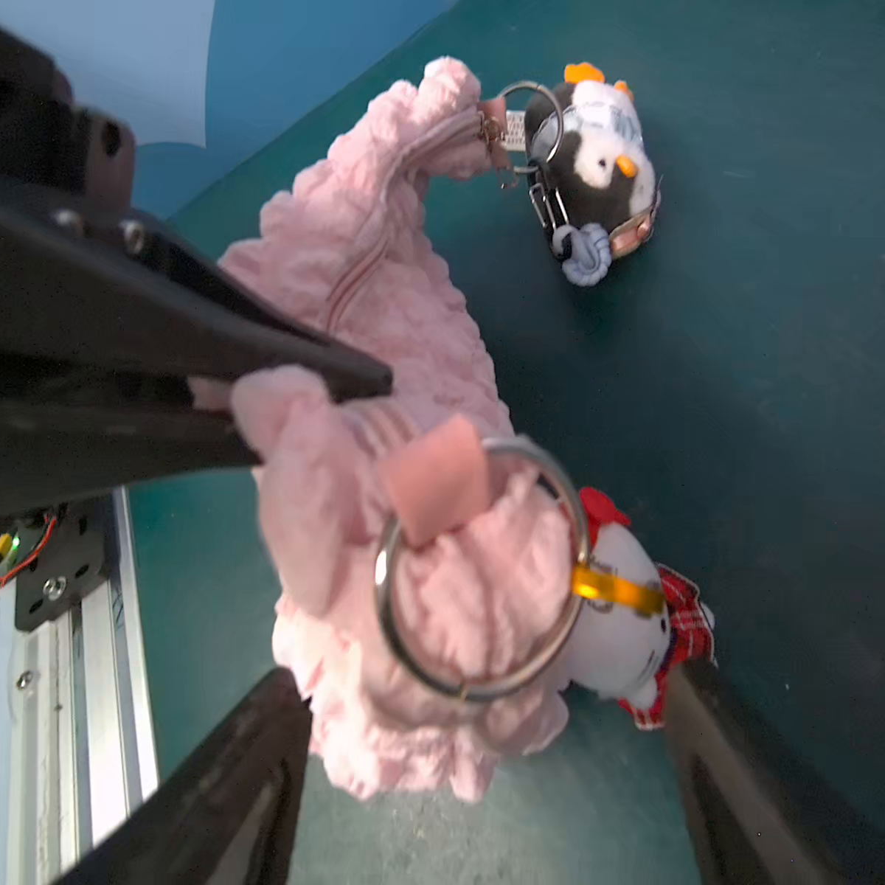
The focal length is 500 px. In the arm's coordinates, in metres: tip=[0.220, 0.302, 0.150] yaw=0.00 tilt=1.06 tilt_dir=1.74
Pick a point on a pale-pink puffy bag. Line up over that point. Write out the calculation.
Pale-pink puffy bag: pixel (377, 253)
Going straight down, the gripper lands at: (569, 740)
Offset right in the image ≈ -0.039 m
Offset up in the image ≈ 0.140 m
Image right, in the arm's axes = (cos(yaw), sin(yaw)) = (cos(0.00), sin(0.00)) = (1.000, 0.000)
Image up, in the arm's axes = (-sin(yaw), cos(yaw)) = (0.000, 1.000)
Move = offset right · image right + offset up · image up = -0.039 · (1.000, 0.000) + 0.140 · (0.000, 1.000) = (-0.039, 0.140) m
Goal = tip + move = (0.220, 0.302) + (-0.039, 0.140) = (0.181, 0.442) m
Distance to move = √((-0.039)² + 0.140²) = 0.145 m
Lined up before moving (within 0.02 m)? 0.145 ≥ 0.02, so no
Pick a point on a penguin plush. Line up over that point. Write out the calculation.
Penguin plush: pixel (599, 153)
Going straight down, the gripper lands at: (569, 740)
Offset right in the image ≈ 0.052 m
Offset up in the image ≈ 0.251 m
Image right, in the arm's axes = (cos(yaw), sin(yaw)) = (cos(0.00), sin(0.00)) = (1.000, 0.000)
Image up, in the arm's axes = (-sin(yaw), cos(yaw)) = (0.000, 1.000)
Move = offset right · image right + offset up · image up = 0.052 · (1.000, 0.000) + 0.251 · (0.000, 1.000) = (0.052, 0.251) m
Goal = tip + move = (0.220, 0.302) + (0.052, 0.251) = (0.272, 0.553) m
Distance to move = √(0.052² + 0.251²) = 0.256 m
Lined up before moving (within 0.02 m)? 0.256 ≥ 0.02, so no
